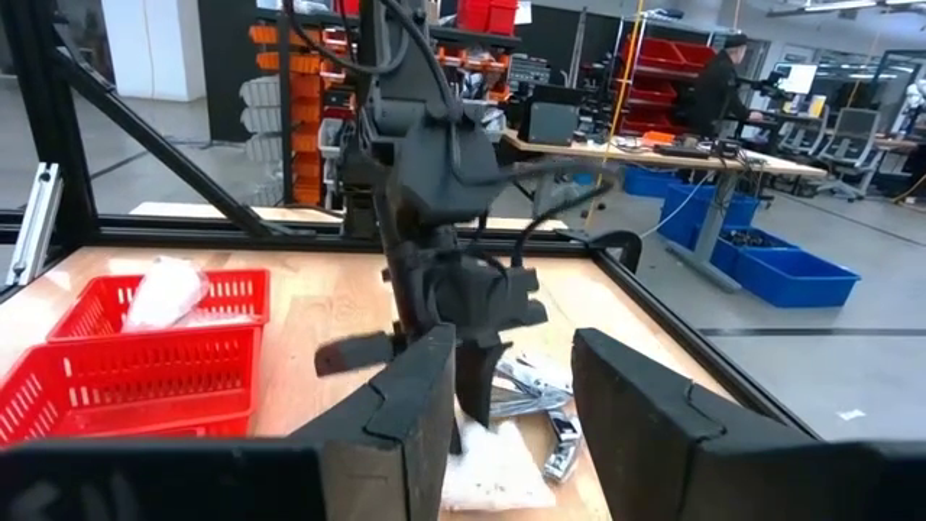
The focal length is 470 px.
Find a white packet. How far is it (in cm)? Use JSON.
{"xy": [171, 290], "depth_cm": 38.8}
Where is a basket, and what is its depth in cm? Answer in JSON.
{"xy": [162, 384], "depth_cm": 37.8}
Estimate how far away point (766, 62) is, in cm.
474.2
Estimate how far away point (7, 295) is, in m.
0.483
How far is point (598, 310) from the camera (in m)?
0.603
